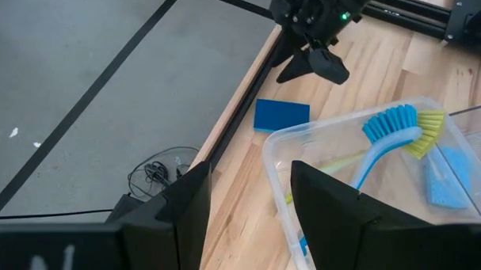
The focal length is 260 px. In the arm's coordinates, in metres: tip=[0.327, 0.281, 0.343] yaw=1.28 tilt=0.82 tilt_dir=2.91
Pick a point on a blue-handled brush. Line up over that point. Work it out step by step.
Blue-handled brush: pixel (402, 127)
Going straight down, the gripper lands at: (251, 238)
Offset right in the picture ≈ 0.193 m
Offset up in the picture ≈ 0.114 m
Picture right, in the arm's axes = (cos(yaw), sin(yaw)) = (cos(1.28), sin(1.28)) = (0.287, 0.958)
Picture up, in the arm's axes = (-sin(yaw), cos(yaw)) = (-0.958, 0.287)
Move = offset right × picture right + offset up × picture up = 0.193 × (0.287, 0.958) + 0.114 × (-0.958, 0.287) = (-0.054, 0.218) m
Target = tip + move = (0.327, 0.281) + (-0.054, 0.218) = (0.273, 0.499) m
Length of the move = √((-0.054)² + 0.218²) = 0.225 m
Lined up to begin with (within 0.02 m)? 0.225 ≥ 0.02, so no
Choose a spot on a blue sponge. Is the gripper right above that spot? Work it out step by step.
Blue sponge: pixel (279, 115)
Going straight down, the gripper lands at: (251, 238)
Offset right in the picture ≈ 0.062 m
Offset up in the picture ≈ 0.218 m
Picture right, in the arm's axes = (cos(yaw), sin(yaw)) = (cos(1.28), sin(1.28)) = (0.287, 0.958)
Picture up, in the arm's axes = (-sin(yaw), cos(yaw)) = (-0.958, 0.287)
Move = offset right × picture right + offset up × picture up = 0.062 × (0.287, 0.958) + 0.218 × (-0.958, 0.287) = (-0.191, 0.122) m
Target = tip + move = (0.327, 0.281) + (-0.191, 0.122) = (0.136, 0.403) m
Length of the move = √((-0.191)² + 0.122²) = 0.227 m
Lined up (within 0.02 m)? 0.227 ≥ 0.02, so no
